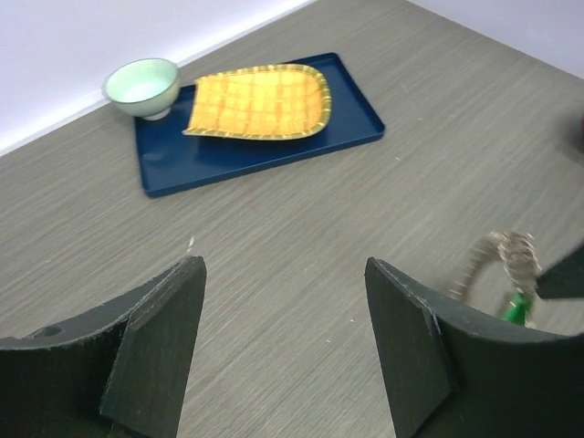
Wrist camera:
Could you estimate how far the surface at x=73, y=313 is from the camera (inches)?
15.8 inches
Please report the distance between the lens and the surface at x=125, y=161. (Unit: inches)
20.7 inches
Depth difference? the surface at x=203, y=138 vs. the surface at x=46, y=245. (Unit: inches)
3.7 inches
For this image, is the camera closer to the surface at x=140, y=191 or not, when compared with the surface at x=497, y=286?
Nope
